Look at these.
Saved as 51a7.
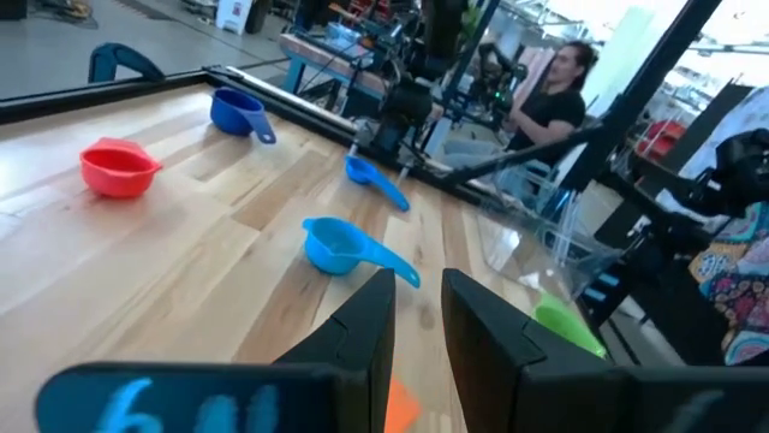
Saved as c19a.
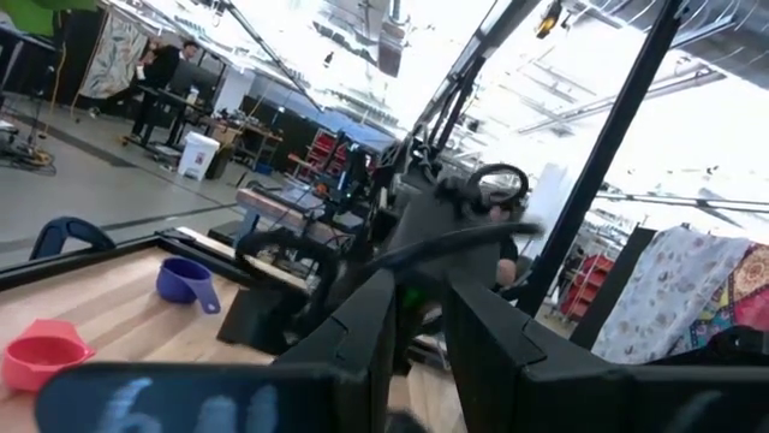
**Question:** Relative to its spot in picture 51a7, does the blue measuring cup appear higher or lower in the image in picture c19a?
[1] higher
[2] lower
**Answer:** 2

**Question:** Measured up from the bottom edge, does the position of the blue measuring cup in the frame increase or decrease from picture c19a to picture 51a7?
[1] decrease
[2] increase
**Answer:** 2

